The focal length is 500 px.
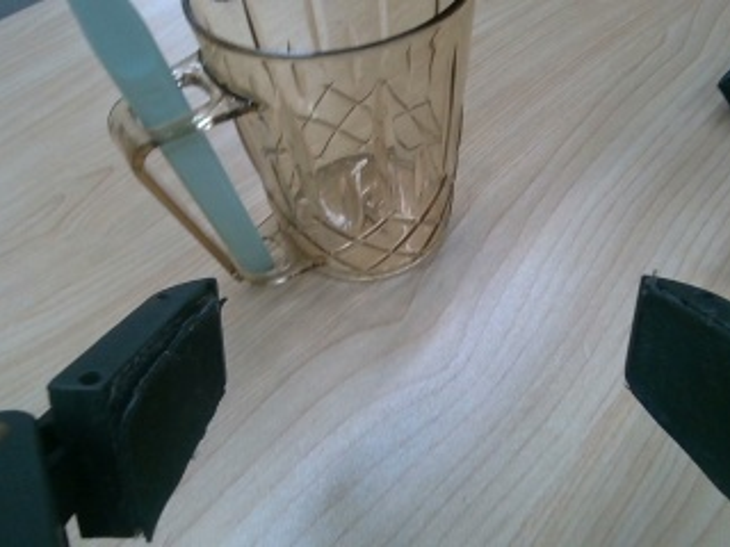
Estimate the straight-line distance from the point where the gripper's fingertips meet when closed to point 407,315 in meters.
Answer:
0.071

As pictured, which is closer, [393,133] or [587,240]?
[393,133]

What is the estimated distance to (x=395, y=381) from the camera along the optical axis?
0.170m

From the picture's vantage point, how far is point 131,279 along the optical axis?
8.04 inches

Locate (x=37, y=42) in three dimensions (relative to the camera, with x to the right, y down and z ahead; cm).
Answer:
(-20.9, -14.8, 31.4)

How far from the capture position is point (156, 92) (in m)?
0.114

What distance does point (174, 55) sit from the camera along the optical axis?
293mm

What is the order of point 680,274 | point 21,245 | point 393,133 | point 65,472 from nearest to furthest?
point 65,472, point 393,133, point 680,274, point 21,245

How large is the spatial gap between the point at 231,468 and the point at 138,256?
102 mm

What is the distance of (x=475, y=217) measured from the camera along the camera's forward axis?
0.204 meters

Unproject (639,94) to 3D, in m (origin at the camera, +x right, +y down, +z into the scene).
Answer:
(0.133, -0.087, 0.236)

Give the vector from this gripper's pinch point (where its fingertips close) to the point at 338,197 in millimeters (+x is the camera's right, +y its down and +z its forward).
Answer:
(-20, -30, 39)

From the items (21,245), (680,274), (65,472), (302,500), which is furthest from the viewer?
(21,245)

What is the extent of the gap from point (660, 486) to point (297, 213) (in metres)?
0.138

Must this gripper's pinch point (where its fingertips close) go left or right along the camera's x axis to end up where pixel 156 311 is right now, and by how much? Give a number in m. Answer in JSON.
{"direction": "left", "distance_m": 0.046}

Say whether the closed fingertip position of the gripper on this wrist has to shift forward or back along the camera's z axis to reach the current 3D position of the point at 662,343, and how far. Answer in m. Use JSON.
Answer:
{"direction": "back", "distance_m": 0.027}

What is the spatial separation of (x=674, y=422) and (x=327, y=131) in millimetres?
99

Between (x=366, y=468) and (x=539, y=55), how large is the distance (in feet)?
0.737

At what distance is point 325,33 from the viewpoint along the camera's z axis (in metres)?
0.179

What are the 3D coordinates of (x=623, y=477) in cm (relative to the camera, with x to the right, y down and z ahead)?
(7.8, 6.1, 14.7)

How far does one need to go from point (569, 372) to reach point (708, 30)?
0.717 feet

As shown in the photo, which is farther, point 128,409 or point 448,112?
point 448,112

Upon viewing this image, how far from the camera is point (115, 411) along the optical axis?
0.063 metres

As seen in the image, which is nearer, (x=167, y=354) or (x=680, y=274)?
(x=167, y=354)

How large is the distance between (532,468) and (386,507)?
46 mm

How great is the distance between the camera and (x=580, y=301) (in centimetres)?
17.9

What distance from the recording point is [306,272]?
19.5 cm
